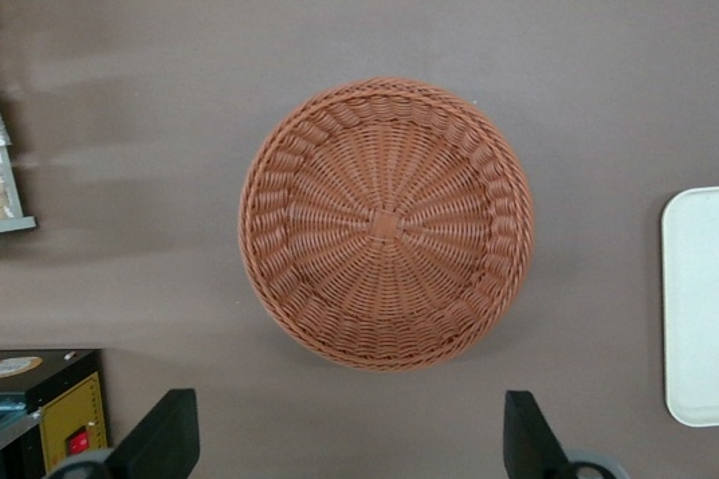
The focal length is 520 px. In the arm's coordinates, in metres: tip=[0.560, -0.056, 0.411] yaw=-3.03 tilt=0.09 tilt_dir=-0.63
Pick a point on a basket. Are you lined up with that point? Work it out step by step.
Basket: at (386, 226)
Spot straight below the gripper: (404, 240)
Offset right in the image ~ -0.018 m
Offset up in the image ~ 0.015 m
Image right, in the arm's axes = (cos(yaw), sin(yaw)) = (cos(-3.03), sin(-3.03)) = (-0.994, -0.111)
Image up, in the arm's axes = (-sin(yaw), cos(yaw)) = (0.111, -0.994)
Move = offset right * image right + offset up * image up = -0.018 * (-0.994, -0.111) + 0.015 * (0.111, -0.994) = (0.020, -0.013) m
New position = tip + move = (0.560, -0.056) + (0.020, -0.013) = (0.580, -0.069) m
Length of the move = sqrt(0.020**2 + (-0.013)**2) = 0.024 m
Lined up (within 0.02 m)? 0.024 >= 0.02, so no
